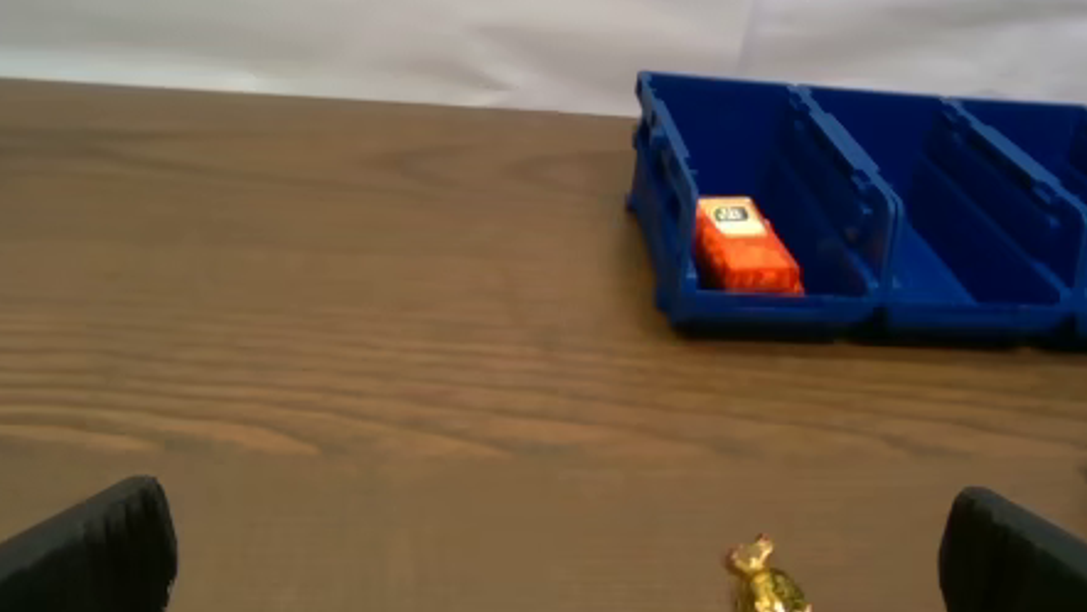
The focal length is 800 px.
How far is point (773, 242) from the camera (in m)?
0.39
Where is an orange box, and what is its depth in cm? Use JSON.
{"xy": [741, 254], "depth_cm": 38.4}
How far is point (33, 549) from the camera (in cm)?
7.8
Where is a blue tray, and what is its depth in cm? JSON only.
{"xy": [982, 217], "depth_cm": 44.2}
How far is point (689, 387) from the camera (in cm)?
36.8
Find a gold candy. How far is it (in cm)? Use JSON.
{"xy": [768, 596], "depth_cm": 27.1}
